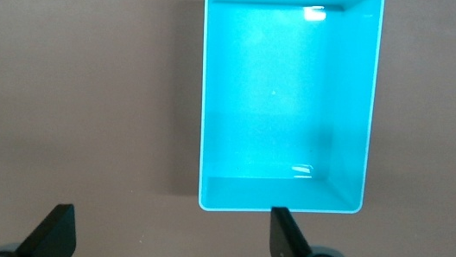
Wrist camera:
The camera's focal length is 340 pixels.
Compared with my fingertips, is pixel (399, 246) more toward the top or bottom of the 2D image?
bottom
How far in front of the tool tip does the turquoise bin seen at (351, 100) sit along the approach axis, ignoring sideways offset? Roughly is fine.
33 centimetres
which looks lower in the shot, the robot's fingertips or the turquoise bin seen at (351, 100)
the robot's fingertips
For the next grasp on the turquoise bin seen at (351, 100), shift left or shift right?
right
